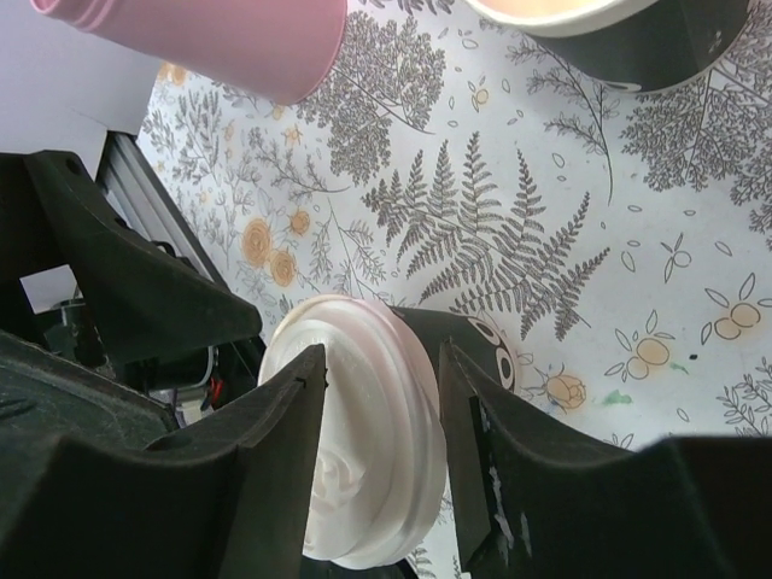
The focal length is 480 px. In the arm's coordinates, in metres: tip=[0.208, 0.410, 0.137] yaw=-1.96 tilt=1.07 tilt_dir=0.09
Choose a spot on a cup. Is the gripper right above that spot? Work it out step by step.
Cup: pixel (636, 45)
Going straight down, the gripper lands at: (385, 355)
Offset right in the image ~ 0.064 m
Offset up in the image ~ 0.097 m
Image right, in the arm's axes = (cos(yaw), sin(yaw)) = (cos(-1.96), sin(-1.96)) = (-0.379, -0.925)
Image up, in the arm's axes = (-sin(yaw), cos(yaw)) = (0.925, -0.379)
Move = offset right * image right + offset up * image up = 0.064 * (-0.379, -0.925) + 0.097 * (0.925, -0.379) = (0.065, -0.096) m
New position = tip + move = (0.208, 0.410) + (0.065, -0.096) = (0.273, 0.314) m
Distance to move = sqrt(0.065**2 + (-0.096)**2) = 0.116 m
Lined up (within 0.02 m)? 0.116 >= 0.02, so no
